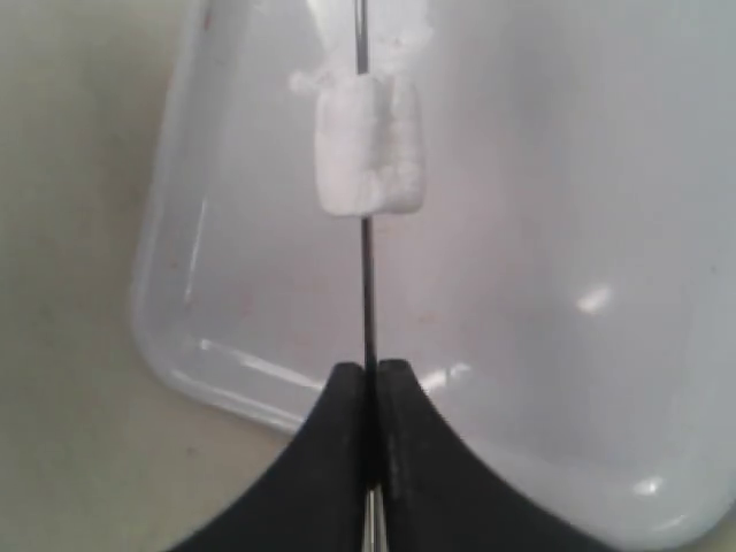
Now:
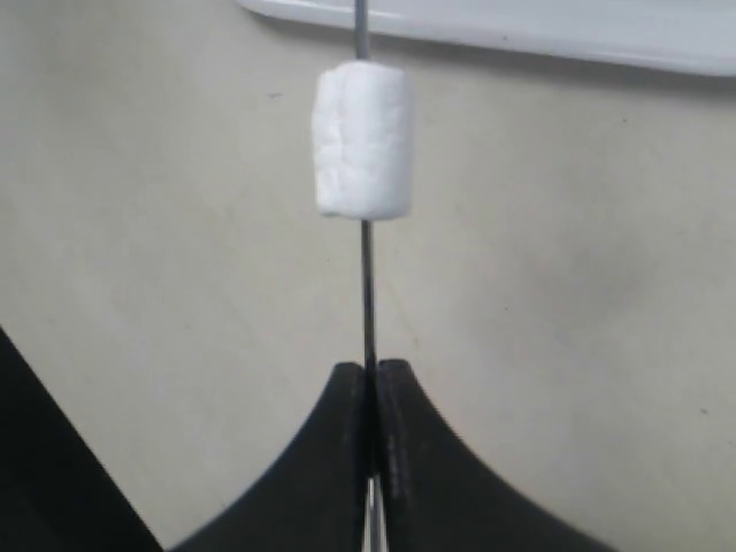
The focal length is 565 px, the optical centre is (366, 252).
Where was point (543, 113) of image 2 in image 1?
hidden
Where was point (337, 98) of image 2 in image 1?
moved
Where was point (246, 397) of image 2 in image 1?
out of view
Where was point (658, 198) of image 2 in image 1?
out of view
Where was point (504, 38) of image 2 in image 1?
hidden
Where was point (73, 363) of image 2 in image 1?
out of view
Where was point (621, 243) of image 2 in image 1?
out of view
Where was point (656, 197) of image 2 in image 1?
out of view
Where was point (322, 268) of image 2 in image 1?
out of view
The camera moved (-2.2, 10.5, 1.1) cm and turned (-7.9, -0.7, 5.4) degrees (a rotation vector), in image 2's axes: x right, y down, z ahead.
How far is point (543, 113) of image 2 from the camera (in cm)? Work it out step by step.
Same point in image 1: hidden, so can't triangulate
Depth ≈ 18.1 cm
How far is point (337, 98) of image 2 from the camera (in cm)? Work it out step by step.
Same point in image 1: it moved, so can't triangulate
Depth ≈ 9.3 cm
